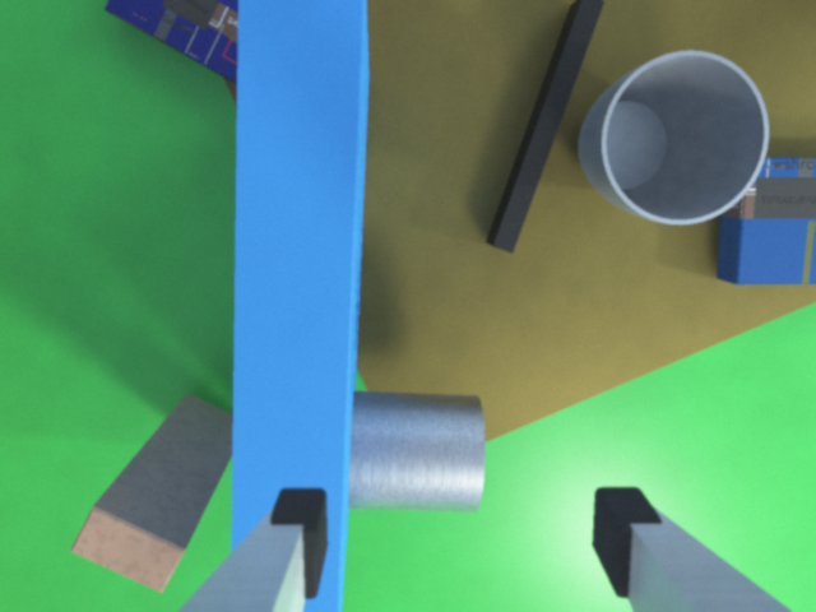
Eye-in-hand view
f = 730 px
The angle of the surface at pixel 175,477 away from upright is 0°.
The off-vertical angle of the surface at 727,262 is 0°.
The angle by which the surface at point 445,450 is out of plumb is 67°.
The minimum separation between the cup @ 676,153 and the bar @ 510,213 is 0.009 meters.
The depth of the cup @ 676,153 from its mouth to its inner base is 0.065 meters.
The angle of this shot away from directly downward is 11°.
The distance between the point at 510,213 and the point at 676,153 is 0.081 meters.
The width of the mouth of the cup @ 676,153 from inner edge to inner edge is 0.059 meters.
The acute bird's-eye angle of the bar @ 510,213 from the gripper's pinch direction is 71°.
